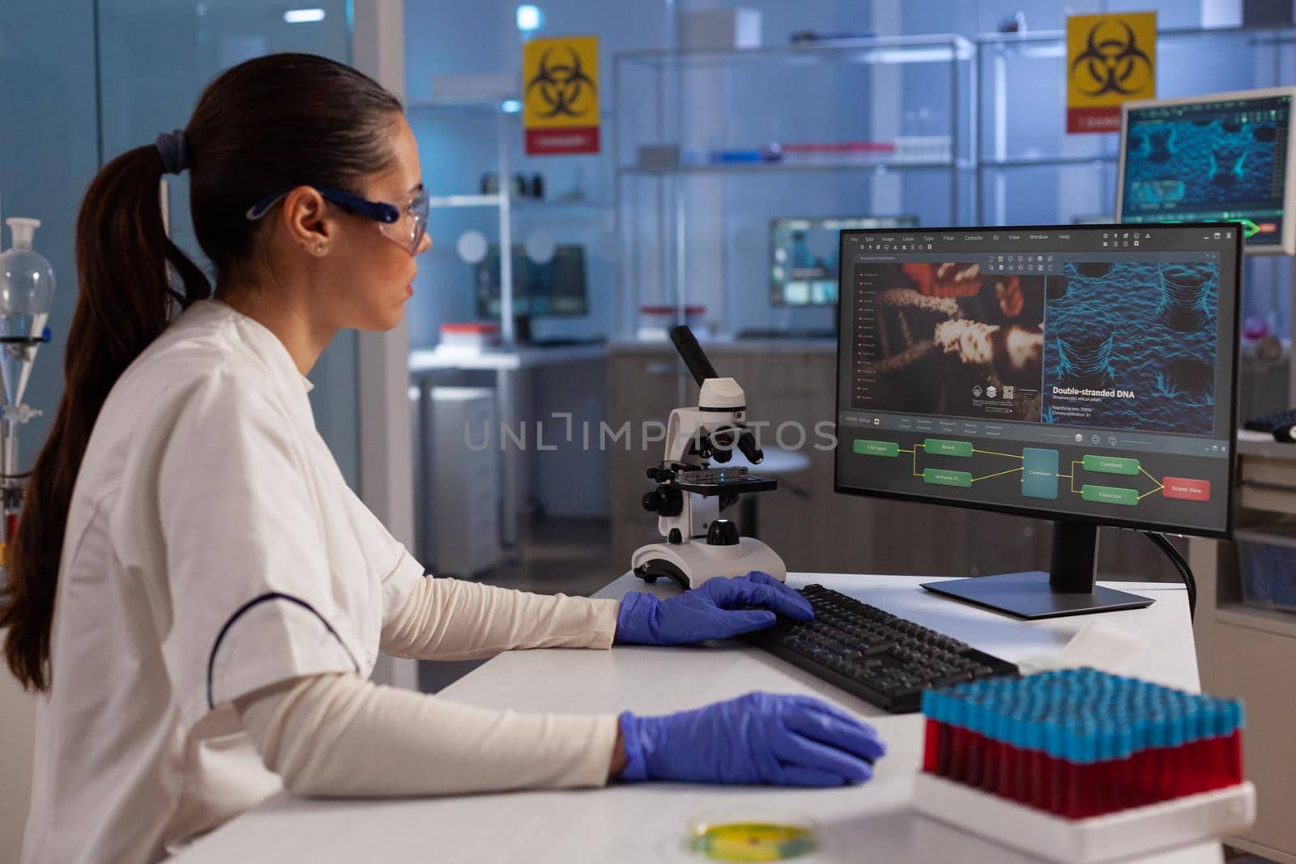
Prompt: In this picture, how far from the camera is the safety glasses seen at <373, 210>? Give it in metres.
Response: 1.74

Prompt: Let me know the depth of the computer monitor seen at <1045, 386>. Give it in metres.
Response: 2.06

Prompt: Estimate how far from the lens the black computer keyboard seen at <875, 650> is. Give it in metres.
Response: 1.80

